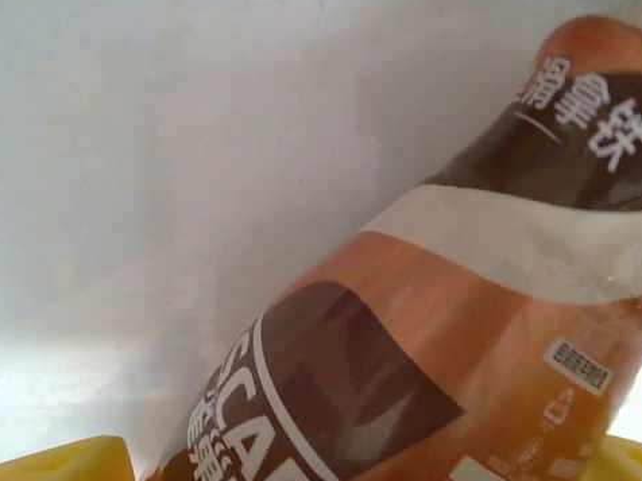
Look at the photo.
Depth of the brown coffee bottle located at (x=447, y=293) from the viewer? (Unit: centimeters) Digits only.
6.7
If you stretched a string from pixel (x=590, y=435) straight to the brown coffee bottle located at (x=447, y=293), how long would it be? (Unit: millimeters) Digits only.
28
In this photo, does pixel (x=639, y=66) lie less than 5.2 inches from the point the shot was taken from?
Yes
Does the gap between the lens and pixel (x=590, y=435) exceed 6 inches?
No
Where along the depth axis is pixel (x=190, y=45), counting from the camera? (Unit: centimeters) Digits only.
10.7
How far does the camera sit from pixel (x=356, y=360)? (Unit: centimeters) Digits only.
6.9
